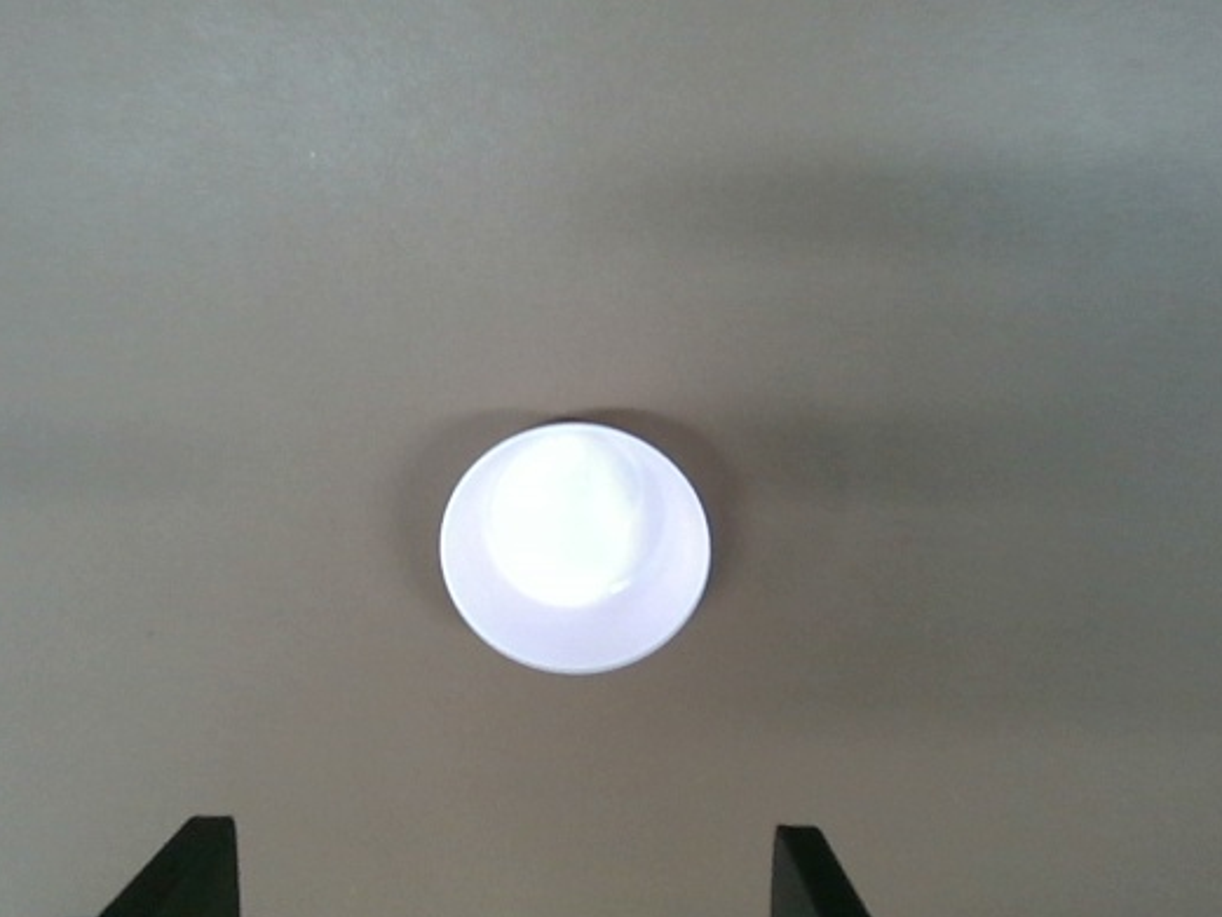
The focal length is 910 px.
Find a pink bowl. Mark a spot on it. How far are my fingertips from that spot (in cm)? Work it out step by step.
Where the fingertips would meet: at (506, 876), depth ≈ 16.4 cm
Pink bowl: at (578, 549), depth ≈ 43.9 cm
Ahead = object depth - fingertip depth = 43.9 - 16.4 = 27.5 cm
Right of the fingertips ≈ 1.8 cm
Down from the fingertips ≈ -5.4 cm
Straight-line distance = √(ahead² + right² + down²) = √(27.5² + 1.8² + (-5.4)²) = 28.1 cm
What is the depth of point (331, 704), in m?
0.481
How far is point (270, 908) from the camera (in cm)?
53.4
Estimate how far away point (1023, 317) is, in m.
0.396
